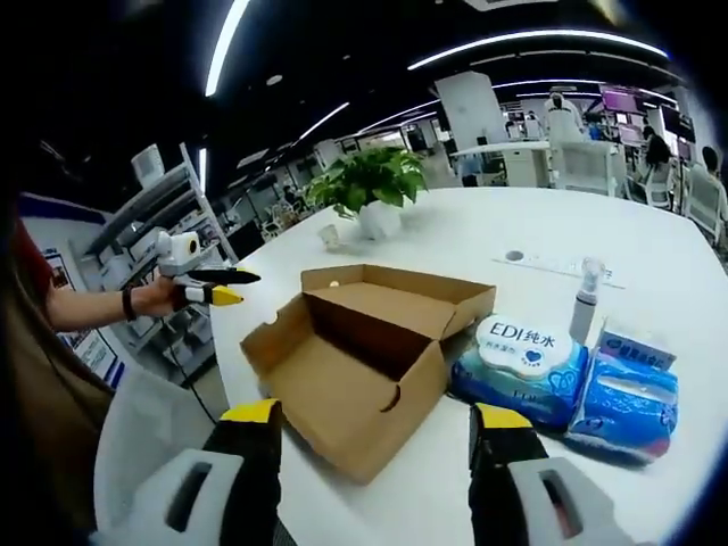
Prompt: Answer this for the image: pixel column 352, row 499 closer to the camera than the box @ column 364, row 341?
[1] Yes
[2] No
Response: [1] Yes

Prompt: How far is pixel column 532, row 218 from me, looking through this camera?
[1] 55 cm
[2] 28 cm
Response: [1] 55 cm

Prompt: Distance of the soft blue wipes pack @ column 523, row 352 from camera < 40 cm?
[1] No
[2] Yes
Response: [2] Yes

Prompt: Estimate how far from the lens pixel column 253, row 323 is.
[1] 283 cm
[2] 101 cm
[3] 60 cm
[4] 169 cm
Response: [3] 60 cm

